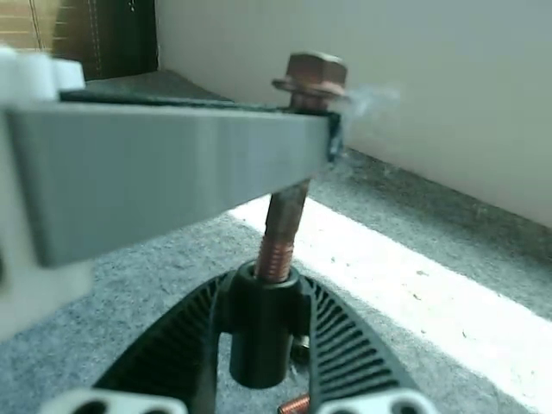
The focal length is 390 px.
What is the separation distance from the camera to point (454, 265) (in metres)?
0.346

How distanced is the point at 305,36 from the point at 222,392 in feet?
1.467

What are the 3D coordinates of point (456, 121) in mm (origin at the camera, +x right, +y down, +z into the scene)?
(191, -97, 438)

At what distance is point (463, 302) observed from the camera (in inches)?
12.13

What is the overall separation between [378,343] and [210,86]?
640mm

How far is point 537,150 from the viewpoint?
0.399 m

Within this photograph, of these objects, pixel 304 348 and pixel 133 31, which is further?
pixel 133 31

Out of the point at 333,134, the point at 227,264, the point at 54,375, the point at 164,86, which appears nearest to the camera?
the point at 333,134

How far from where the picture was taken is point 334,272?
320mm

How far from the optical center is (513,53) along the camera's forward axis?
1.247ft

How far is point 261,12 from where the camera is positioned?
0.547 m

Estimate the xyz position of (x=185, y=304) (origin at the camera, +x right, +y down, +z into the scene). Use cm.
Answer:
(-2.7, 2.6, 10.5)

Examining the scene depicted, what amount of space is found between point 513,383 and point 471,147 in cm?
26.8

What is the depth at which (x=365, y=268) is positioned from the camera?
328mm

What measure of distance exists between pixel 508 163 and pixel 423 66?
0.141m

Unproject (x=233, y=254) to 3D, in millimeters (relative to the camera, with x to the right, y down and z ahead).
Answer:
(-44, 40, 324)

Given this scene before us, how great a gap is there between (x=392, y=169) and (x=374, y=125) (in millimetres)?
62

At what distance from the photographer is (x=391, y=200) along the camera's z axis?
0.427 m

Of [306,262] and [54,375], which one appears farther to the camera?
[306,262]

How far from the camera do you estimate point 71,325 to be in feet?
0.822

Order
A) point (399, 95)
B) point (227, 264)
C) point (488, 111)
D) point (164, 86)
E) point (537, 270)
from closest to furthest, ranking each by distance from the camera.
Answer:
point (227, 264) < point (537, 270) < point (488, 111) < point (399, 95) < point (164, 86)

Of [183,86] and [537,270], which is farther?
[183,86]

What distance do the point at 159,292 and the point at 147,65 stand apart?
0.567m
